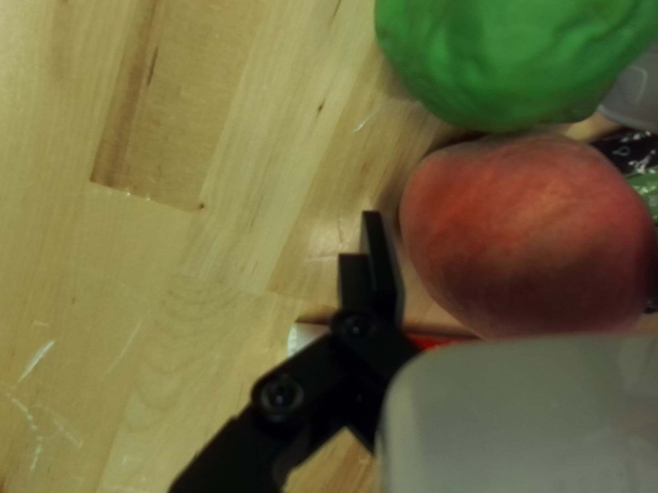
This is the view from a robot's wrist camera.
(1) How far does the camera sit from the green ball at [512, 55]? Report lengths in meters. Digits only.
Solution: 0.107
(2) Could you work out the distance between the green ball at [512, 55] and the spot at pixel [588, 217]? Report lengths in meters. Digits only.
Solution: 0.046
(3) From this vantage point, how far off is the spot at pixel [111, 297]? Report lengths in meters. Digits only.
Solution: 0.177
